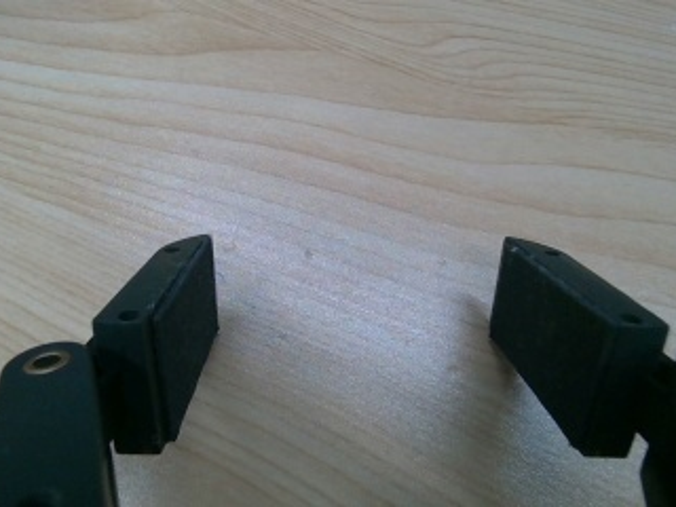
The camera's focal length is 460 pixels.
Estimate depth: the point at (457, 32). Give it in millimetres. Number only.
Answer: 208
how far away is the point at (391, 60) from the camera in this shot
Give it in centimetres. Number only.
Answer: 20.1
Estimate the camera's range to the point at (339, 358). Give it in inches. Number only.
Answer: 5.6
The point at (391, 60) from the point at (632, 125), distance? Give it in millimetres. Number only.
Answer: 99
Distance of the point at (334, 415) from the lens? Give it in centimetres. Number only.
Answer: 13.5
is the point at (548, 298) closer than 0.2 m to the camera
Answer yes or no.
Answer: yes
